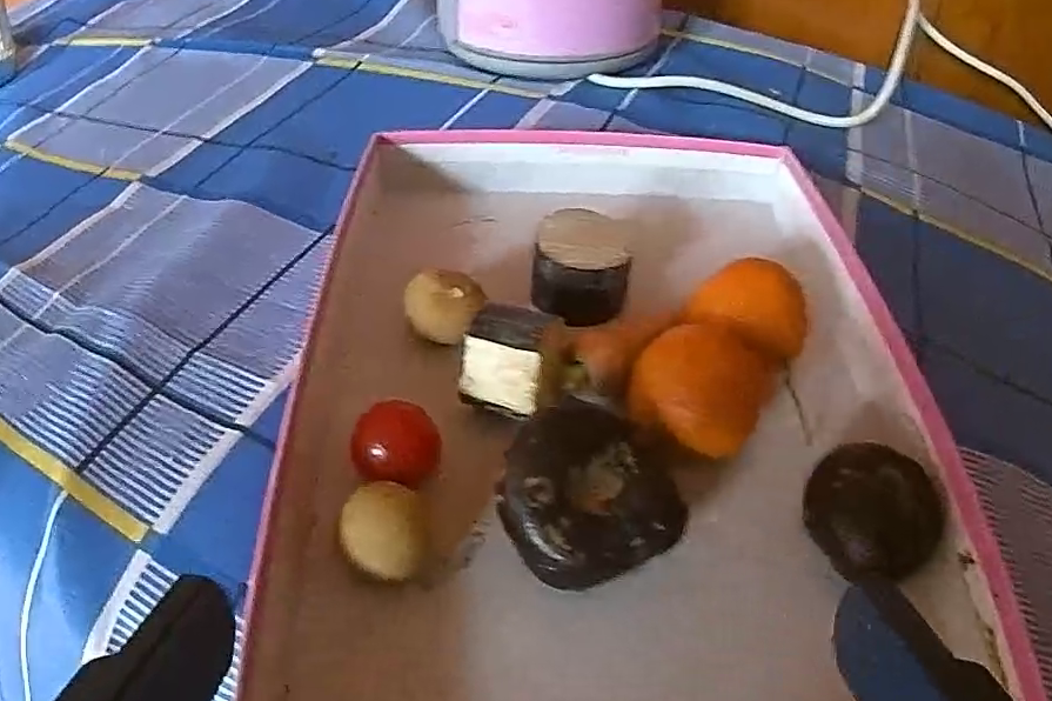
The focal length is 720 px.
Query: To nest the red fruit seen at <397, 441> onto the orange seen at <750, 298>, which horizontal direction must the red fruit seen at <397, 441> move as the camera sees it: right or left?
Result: Right.
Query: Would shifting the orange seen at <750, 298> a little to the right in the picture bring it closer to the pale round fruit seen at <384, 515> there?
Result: No.
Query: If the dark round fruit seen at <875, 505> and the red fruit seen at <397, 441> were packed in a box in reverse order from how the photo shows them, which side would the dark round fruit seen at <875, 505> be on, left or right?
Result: Left.
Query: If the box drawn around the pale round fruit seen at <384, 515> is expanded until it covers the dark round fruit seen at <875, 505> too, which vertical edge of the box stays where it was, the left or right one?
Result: Left.
